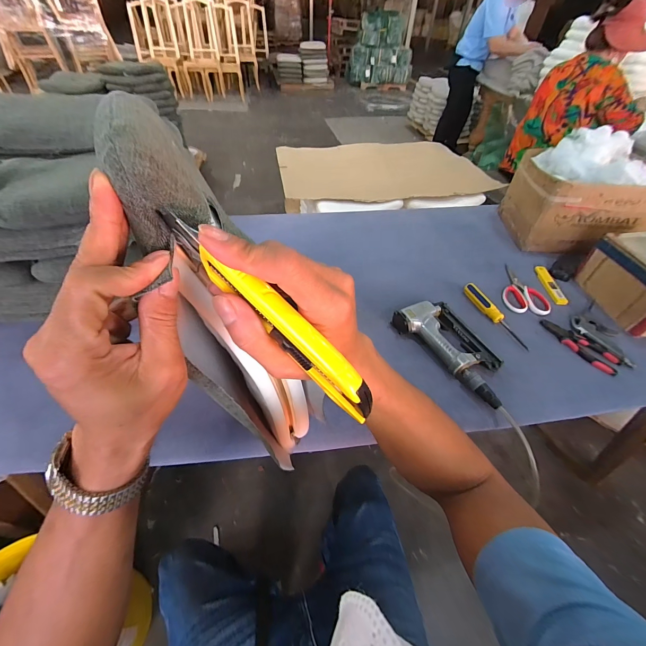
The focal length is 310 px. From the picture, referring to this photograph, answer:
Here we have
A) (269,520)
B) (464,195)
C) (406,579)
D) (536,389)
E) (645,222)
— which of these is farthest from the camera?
(464,195)

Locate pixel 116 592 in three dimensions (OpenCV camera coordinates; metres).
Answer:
(-0.159, 0.207, 0.236)

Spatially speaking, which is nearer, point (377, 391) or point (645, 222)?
point (377, 391)

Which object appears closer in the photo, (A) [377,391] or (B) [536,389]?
(A) [377,391]

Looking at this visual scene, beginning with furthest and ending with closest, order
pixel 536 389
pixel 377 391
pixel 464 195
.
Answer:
pixel 464 195
pixel 536 389
pixel 377 391

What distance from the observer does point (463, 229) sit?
0.965 metres

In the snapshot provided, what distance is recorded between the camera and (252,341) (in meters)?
0.182

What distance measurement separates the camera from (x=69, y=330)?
147 millimetres

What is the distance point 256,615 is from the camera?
509 millimetres

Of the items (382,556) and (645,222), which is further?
(645,222)

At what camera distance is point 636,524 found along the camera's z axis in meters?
1.012

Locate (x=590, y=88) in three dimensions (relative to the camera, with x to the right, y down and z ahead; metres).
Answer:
(1.425, -1.249, 1.635)

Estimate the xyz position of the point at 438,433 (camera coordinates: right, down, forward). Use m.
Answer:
(0.112, 0.107, 0.298)

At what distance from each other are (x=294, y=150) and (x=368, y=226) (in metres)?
1.470

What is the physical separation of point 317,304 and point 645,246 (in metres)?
0.889

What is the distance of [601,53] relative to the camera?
168.9 cm

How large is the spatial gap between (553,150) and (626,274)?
43.9cm

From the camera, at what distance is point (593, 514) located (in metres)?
1.037

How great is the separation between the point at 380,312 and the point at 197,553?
625 mm

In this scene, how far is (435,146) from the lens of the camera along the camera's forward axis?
6.505ft

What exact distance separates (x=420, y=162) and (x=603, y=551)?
2124 mm

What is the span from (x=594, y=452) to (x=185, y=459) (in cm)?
140.2

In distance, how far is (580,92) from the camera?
1645mm
